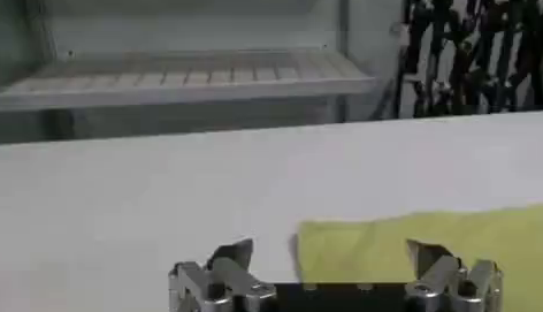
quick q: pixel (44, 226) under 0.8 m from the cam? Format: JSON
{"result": true}
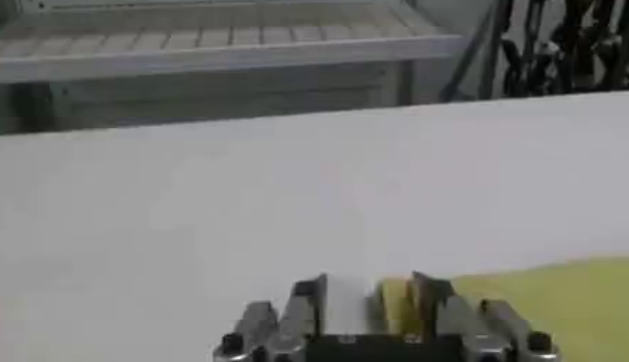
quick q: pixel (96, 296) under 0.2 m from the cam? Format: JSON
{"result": false}
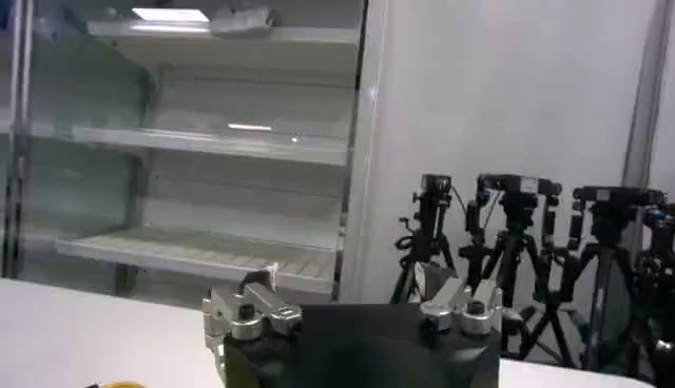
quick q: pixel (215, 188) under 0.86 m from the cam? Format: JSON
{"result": false}
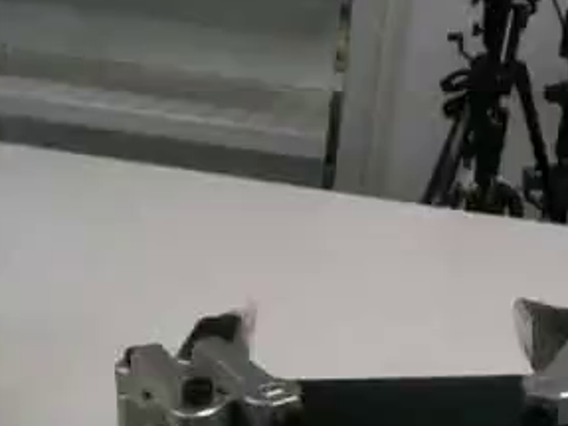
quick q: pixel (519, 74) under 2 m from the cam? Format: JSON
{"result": true}
